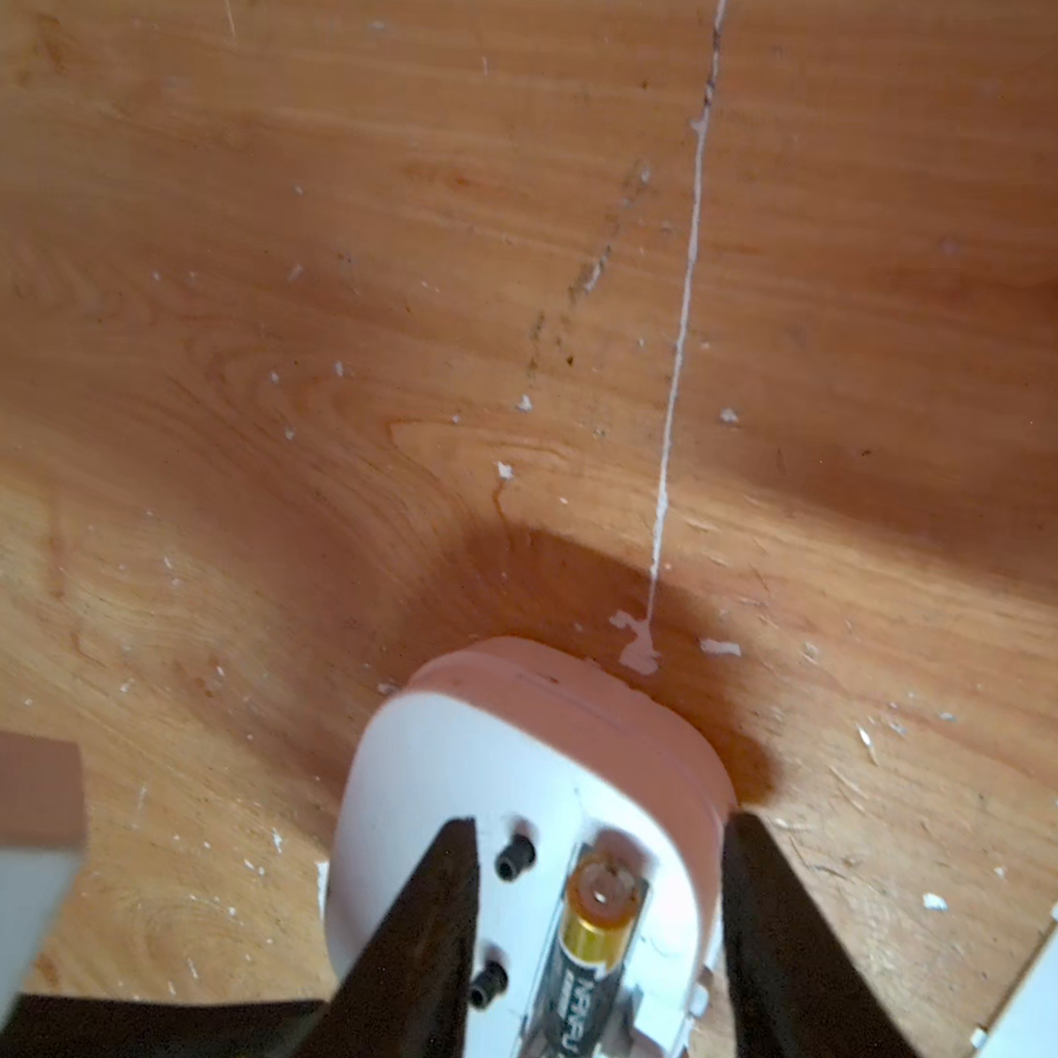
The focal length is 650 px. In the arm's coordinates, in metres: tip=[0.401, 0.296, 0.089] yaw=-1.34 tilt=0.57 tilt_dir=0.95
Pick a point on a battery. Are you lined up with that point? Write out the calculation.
Battery: pixel (579, 985)
Spot straight below the gripper: (720, 692)
Gap right in the picture ≈ -0.016 m
Gap up in the picture ≈ -0.043 m
Picture right, in the arm's axes = (cos(yaw), sin(yaw)) = (cos(-1.34), sin(-1.34)) = (0.229, -0.973)
Picture up, in the arm's axes = (-sin(yaw), cos(yaw)) = (0.973, 0.229)
Move = gap right × picture right + gap up × picture up = -0.016 × (0.229, -0.973) + (-0.043) × (0.973, 0.229) = (-0.046, 0.006) m
Goal = tip + move = (0.401, 0.296) + (-0.046, 0.006) = (0.355, 0.302) m
Length of the move = √((-0.046)² + 0.006²) = 0.046 m
Lined up (within 0.02 m)? 0.046 ≥ 0.02, so no
